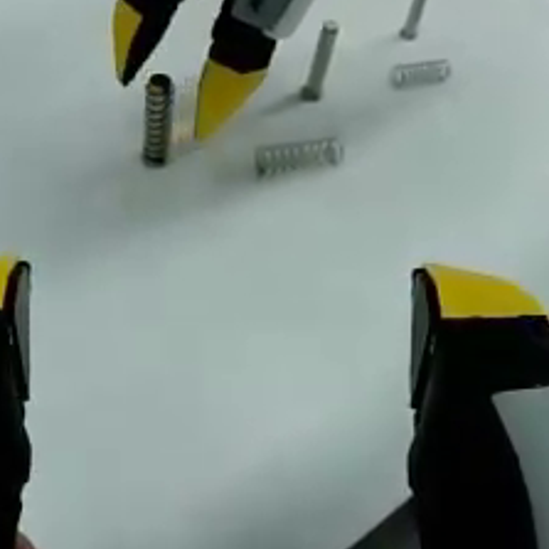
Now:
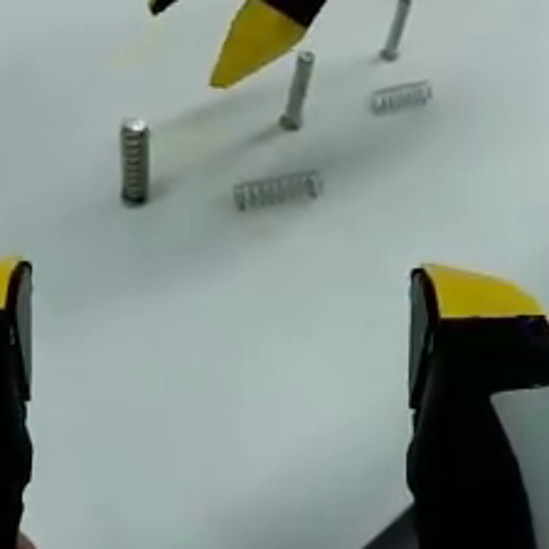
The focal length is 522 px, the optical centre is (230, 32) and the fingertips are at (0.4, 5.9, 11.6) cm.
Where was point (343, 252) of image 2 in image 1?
[356, 225]
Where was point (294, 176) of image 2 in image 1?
[314, 142]
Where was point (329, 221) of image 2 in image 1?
[347, 191]
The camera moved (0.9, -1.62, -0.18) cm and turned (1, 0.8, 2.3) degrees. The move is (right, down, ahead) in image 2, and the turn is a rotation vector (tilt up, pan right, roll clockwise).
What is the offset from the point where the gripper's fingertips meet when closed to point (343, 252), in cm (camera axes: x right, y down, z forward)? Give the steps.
Match in image 1: (356, 225)
Lens distortion: too large to triangulate
Depth ≈ 27.1 cm
Right of the camera ≈ 6.4 cm
Down from the camera ≈ 12.4 cm
Offset = (right, down, depth) - fingertips = (6.4, 12.4, 27.1) - (0.4, 5.9, 11.6) = (6.0, 6.5, 15.5) cm
If I closed now, would that point be between the fingertips? no
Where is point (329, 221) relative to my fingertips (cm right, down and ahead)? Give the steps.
Match in image 1: (347, 191)
Lens distortion: too large to triangulate
Depth ≈ 29.1 cm
Right of the camera ≈ 5.9 cm
Down from the camera ≈ 11.1 cm
Offset = (right, down, depth) - fingertips = (5.9, 11.1, 29.1) - (0.4, 5.9, 11.6) = (5.5, 5.2, 17.5) cm
If I closed now, would that point be between the fingertips? no
